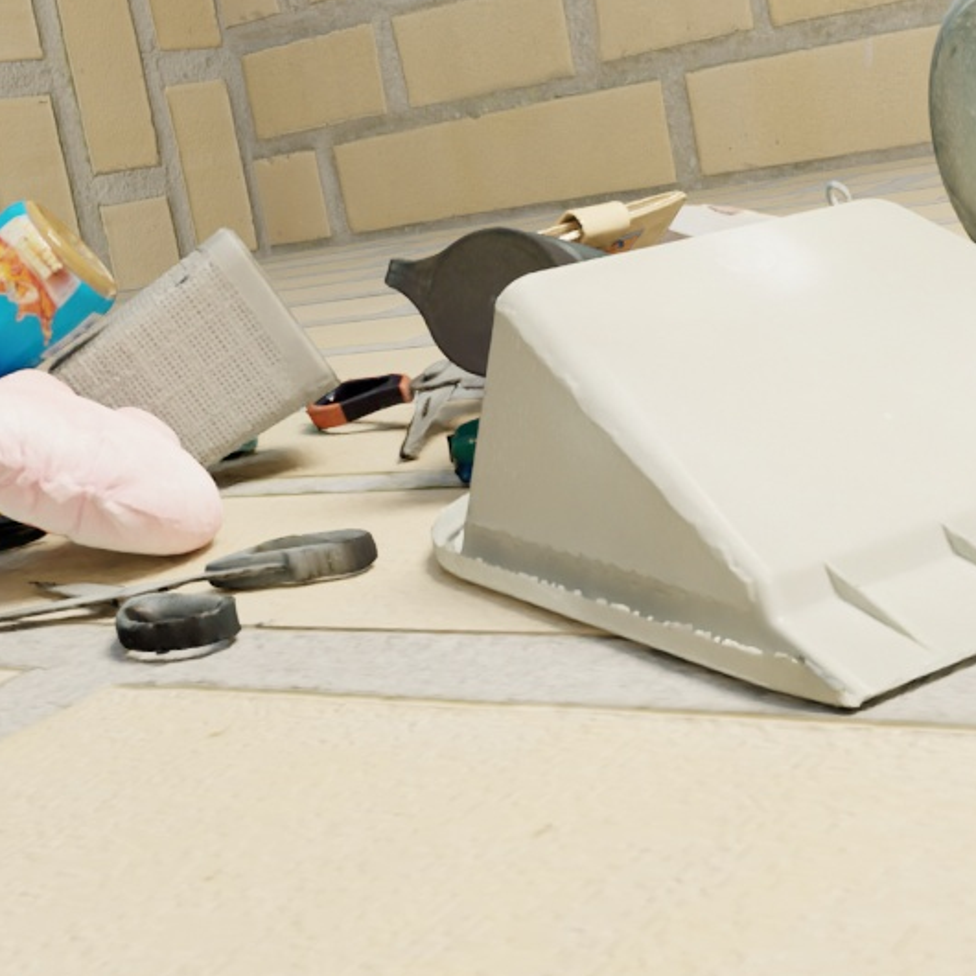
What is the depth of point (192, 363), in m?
0.779
